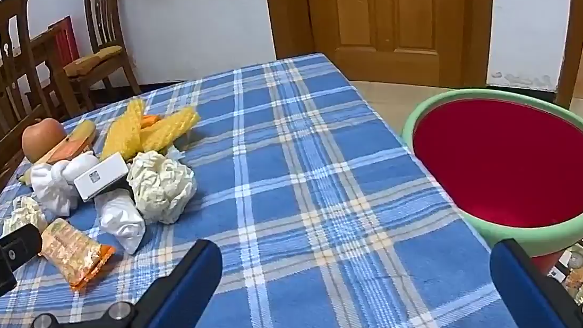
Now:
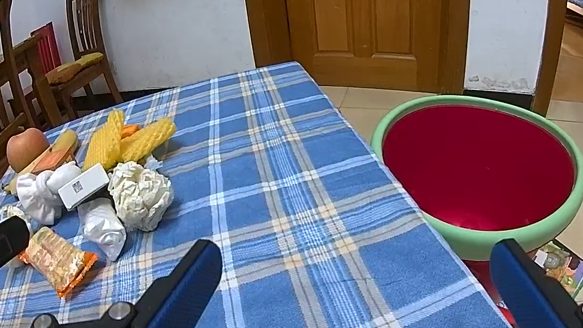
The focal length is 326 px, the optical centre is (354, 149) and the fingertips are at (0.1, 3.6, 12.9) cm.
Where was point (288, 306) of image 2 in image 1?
[320, 304]
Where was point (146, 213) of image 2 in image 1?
[167, 205]
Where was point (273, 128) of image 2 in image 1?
[301, 119]
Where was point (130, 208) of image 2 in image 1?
[151, 199]
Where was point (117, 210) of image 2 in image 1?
[136, 201]
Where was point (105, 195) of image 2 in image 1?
[124, 186]
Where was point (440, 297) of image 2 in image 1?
[480, 296]
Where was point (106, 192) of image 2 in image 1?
[125, 183]
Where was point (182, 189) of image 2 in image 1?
[206, 180]
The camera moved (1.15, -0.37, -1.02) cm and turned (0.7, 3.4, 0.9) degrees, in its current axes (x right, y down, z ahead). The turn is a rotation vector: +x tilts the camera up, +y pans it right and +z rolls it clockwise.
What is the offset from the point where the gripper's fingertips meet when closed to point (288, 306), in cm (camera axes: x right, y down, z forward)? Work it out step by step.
Match in image 1: (320, 304)
Lens distortion: too large to triangulate
Estimated depth ≈ 17.7 cm
Right of the camera ≈ -4.0 cm
Down from the camera ≈ 9.4 cm
From the fingertips = (right, down, depth) - fingertips = (-4.0, 9.4, 17.7) - (0.1, 3.6, 12.9) = (-4.1, 5.8, 4.8) cm
Would the fingertips close on that exact spot? no
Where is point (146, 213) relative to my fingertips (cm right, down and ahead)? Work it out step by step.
Match in image 1: (167, 205)
Lens distortion: too large to triangulate
Estimated depth ≈ 21.1 cm
Right of the camera ≈ -16.0 cm
Down from the camera ≈ 4.9 cm
From the fingertips = (right, down, depth) - fingertips = (-16.0, 4.9, 21.1) - (0.1, 3.6, 12.9) = (-16.1, 1.3, 8.2) cm
Would the fingertips close on that exact spot? no
